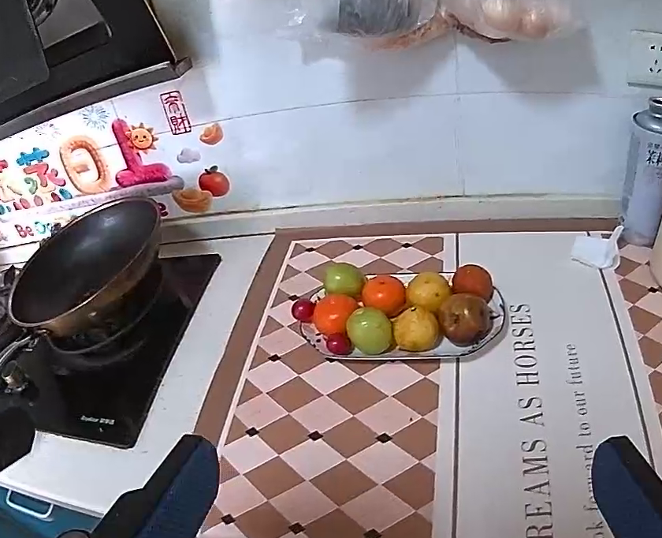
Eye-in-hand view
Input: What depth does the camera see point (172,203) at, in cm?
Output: 91.3 cm
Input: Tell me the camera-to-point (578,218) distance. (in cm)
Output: 75.9 cm
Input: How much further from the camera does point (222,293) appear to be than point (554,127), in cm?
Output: 11.7 cm
